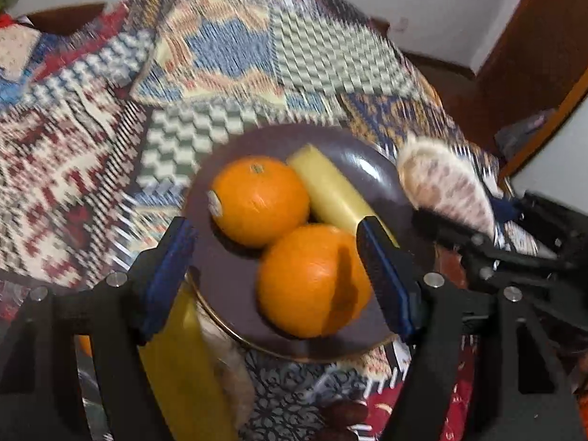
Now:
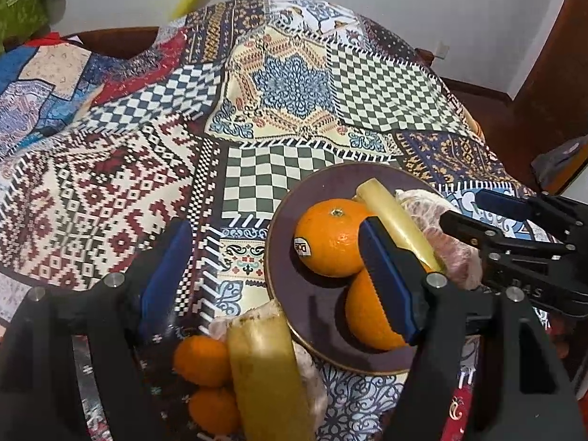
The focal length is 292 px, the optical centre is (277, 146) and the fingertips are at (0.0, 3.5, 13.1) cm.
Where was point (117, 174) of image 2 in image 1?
[38, 144]
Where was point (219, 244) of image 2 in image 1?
[133, 213]
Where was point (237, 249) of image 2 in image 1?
[150, 218]
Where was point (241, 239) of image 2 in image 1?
[155, 207]
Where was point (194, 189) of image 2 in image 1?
[111, 155]
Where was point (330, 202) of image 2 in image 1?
[250, 158]
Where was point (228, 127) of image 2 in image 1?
[155, 90]
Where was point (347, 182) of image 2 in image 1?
[280, 144]
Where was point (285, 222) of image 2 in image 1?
[203, 185]
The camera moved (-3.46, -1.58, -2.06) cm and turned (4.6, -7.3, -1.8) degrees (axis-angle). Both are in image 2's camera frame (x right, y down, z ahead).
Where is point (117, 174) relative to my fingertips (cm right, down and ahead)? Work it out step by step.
Same point in image 1: (38, 144)
Lens distortion: too large to triangulate
Depth by eye ≈ 22.5 cm
Right of the camera ≈ -13.8 cm
Down from the camera ≈ 2.4 cm
From the fingertips = (right, down, depth) − fingertips = (-13.8, 2.4, 22.5) − (0.0, 3.5, 13.1) = (-13.8, -1.1, 9.4) cm
Would closing now pinch that exact spot? no
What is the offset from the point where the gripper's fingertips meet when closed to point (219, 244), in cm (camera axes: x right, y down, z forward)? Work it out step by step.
Same point in image 1: (133, 213)
Lens distortion: too large to triangulate
Depth by eye ≈ 20.9 cm
Right of the camera ≈ -4.4 cm
Down from the camera ≈ 7.4 cm
From the fingertips = (right, down, depth) − fingertips = (-4.4, 7.4, 20.9) − (0.0, 3.5, 13.1) = (-4.4, 3.9, 7.8) cm
Would closing now pinch that exact spot? no
